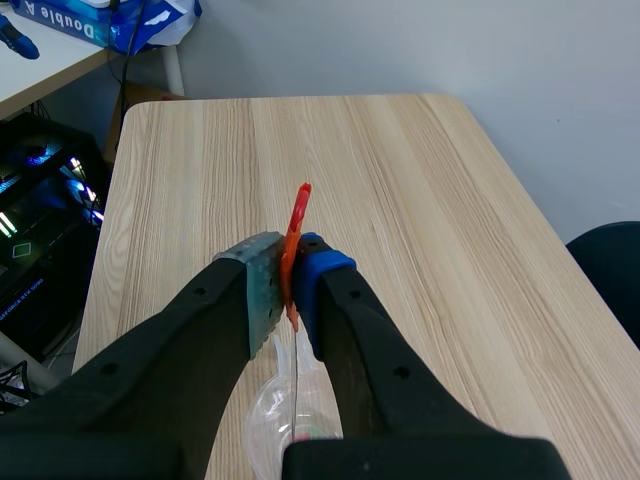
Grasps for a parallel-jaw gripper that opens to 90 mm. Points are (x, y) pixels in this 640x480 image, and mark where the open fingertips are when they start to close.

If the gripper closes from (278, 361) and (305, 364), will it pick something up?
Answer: Yes

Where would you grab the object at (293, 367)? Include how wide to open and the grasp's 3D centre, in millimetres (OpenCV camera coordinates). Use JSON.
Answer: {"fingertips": [[280, 384], [309, 385]], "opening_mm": 29, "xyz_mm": [-30, 142, 376]}

